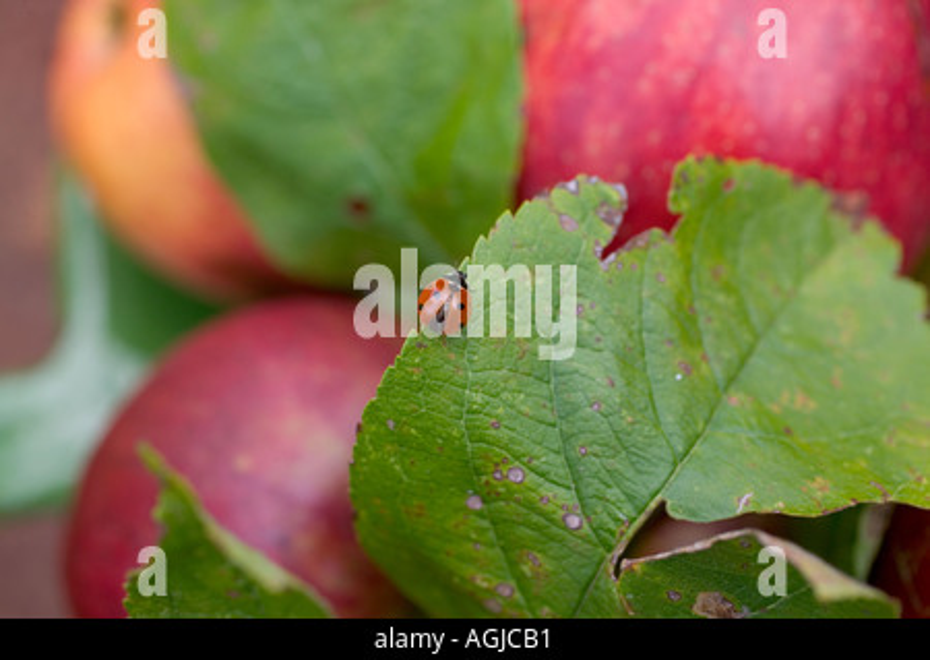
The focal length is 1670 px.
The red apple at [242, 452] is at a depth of 20 cm.
